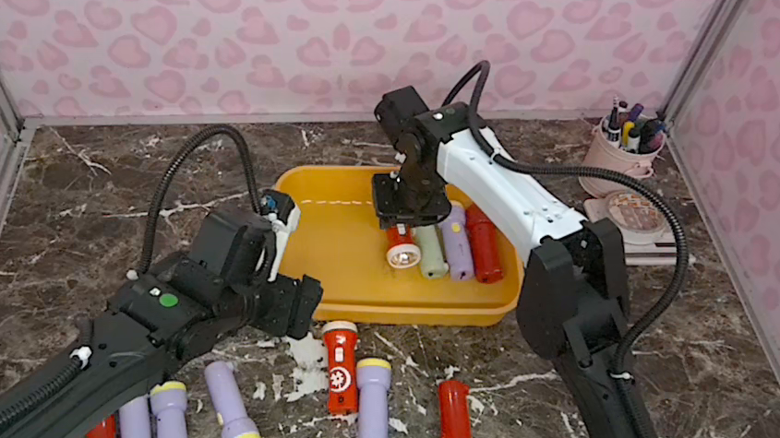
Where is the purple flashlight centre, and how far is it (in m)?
(373, 374), 0.894 m
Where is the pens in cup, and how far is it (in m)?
(627, 127), 1.022 m
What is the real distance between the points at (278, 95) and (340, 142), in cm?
14.1
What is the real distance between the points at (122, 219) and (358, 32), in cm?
48.8
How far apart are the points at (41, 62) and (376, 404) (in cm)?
78.5
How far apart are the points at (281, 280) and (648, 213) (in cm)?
65.3
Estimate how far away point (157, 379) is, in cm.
57.0
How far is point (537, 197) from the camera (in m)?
0.700
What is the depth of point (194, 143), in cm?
61.6
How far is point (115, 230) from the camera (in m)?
1.088
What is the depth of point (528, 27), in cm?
112.4
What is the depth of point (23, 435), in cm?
46.2
